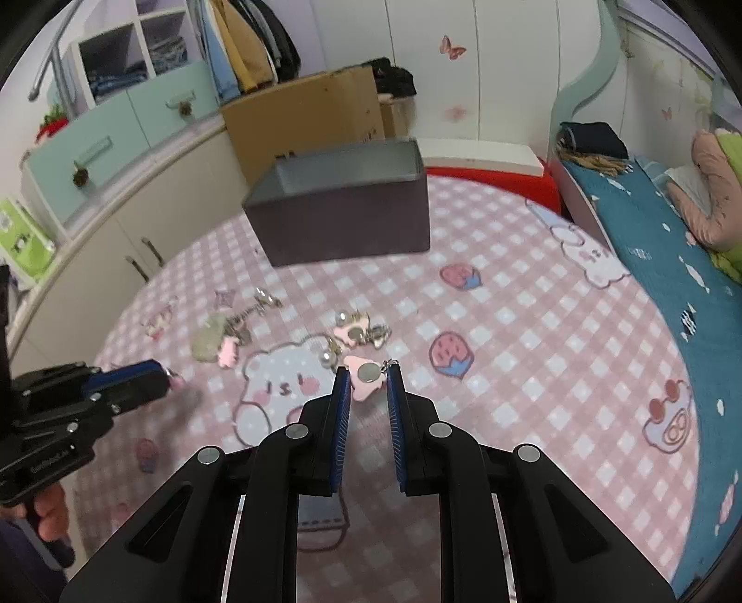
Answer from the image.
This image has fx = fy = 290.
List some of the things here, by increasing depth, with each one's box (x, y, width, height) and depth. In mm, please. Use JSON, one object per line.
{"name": "dark gray box", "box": [243, 140, 187, 127], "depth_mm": 193}
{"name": "green keychain", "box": [191, 288, 91, 75], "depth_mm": 207}
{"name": "cardboard box", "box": [220, 67, 164, 118], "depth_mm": 659}
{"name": "black folded cloth", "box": [363, 57, 53, 40], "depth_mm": 911}
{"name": "cardboard box", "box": [380, 98, 29, 41], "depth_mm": 978}

